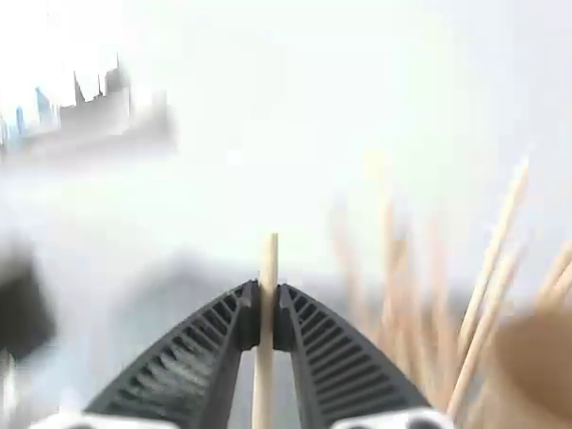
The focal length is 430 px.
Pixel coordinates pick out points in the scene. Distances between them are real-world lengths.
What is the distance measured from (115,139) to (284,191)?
259mm

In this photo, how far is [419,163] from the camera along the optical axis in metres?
0.43

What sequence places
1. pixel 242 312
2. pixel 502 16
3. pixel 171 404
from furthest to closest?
pixel 502 16 → pixel 242 312 → pixel 171 404

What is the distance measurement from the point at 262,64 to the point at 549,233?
330 millimetres

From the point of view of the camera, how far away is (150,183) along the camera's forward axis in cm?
60.3

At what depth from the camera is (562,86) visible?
0.34m

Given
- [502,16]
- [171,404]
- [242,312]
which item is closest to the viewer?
[171,404]

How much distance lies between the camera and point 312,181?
1.619 ft

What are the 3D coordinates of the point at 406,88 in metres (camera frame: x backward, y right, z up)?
(-0.398, 0.112, 0.118)

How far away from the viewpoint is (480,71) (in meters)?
0.36

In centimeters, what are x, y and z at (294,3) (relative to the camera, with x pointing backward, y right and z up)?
(-40.8, 0.8, 20.2)

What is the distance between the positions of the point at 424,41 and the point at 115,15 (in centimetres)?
35.7

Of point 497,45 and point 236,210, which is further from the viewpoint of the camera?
point 236,210

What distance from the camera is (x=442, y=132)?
401 mm

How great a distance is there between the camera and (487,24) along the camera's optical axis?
34.2 centimetres

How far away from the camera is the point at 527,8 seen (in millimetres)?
327

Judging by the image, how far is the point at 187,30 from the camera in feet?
1.54

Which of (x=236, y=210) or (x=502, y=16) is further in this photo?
(x=236, y=210)

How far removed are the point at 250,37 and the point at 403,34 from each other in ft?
0.52

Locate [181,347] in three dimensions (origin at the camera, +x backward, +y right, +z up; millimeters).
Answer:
(-95, -23, -29)

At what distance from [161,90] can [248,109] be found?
0.393 ft

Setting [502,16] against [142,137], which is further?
[142,137]

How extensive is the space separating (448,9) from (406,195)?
18.1cm
